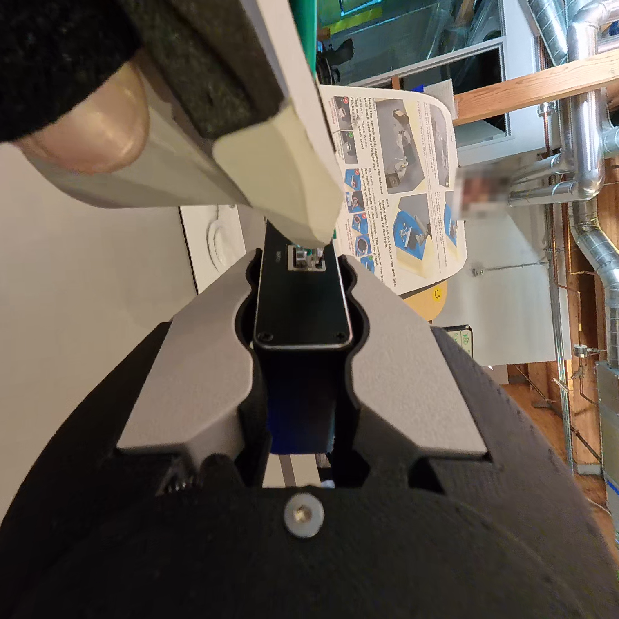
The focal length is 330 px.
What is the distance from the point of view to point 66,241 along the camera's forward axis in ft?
0.812

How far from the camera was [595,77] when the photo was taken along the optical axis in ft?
7.039

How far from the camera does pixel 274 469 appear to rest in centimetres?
57.1

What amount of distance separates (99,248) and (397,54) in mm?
5472

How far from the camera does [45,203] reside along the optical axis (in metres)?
0.234

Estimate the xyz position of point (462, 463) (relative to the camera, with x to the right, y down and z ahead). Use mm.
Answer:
(28, 28, 63)

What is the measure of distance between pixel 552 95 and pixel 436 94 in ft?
4.638

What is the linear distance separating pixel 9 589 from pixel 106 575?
1.5 centimetres

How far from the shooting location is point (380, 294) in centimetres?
10.7

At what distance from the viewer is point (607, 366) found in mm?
3006

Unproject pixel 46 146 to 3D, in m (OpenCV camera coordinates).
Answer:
(-0.041, -0.025, 0.048)

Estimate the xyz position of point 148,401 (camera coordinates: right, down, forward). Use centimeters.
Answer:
(-3.5, 1.9, 7.2)

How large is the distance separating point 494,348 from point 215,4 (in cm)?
532.7

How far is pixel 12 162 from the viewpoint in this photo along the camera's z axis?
0.214m

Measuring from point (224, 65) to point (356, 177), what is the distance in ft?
1.352

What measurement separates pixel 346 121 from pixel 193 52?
0.424 meters

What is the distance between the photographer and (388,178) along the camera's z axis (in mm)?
451

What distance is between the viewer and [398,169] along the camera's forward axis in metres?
0.458
